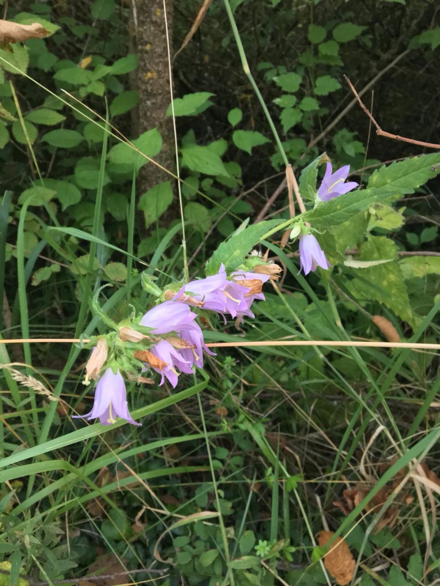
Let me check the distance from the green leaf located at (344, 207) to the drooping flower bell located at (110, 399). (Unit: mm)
174 millimetres

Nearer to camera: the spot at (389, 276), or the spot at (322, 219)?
The spot at (322, 219)

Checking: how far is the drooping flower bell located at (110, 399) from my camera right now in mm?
323 millimetres

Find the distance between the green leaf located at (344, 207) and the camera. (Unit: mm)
345 millimetres

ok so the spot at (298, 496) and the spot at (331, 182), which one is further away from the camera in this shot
The spot at (298, 496)

